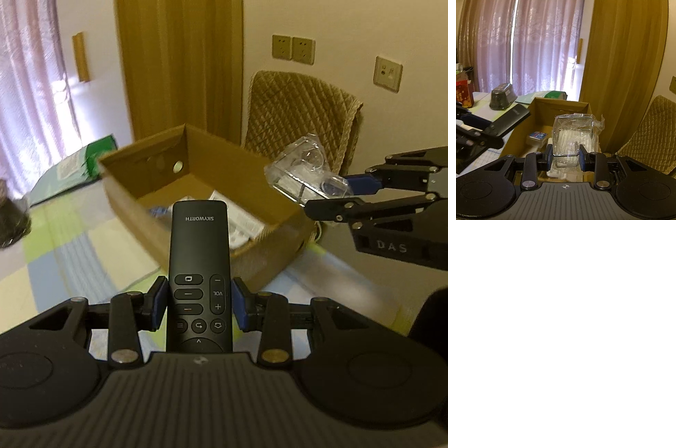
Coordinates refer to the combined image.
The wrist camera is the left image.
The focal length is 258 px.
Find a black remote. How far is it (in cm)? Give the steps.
Position in the image: (198, 262)
Edges: (168, 276), (230, 276)
Size in pixels = 230 - 168 = 62 px
Actual size ≈ 3.7 cm
Depth = focal length · actual size / size in pixels = 258 · 3.7 / 62 = 15.4 cm
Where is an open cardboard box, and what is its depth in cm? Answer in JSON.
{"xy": [137, 210], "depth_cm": 34.8}
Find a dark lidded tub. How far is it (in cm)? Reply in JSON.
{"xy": [3, 221], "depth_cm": 43.8}
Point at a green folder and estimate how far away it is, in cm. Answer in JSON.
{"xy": [83, 169], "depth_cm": 58.6}
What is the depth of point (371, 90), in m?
0.563
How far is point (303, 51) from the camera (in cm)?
66.2
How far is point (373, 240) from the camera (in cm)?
13.0
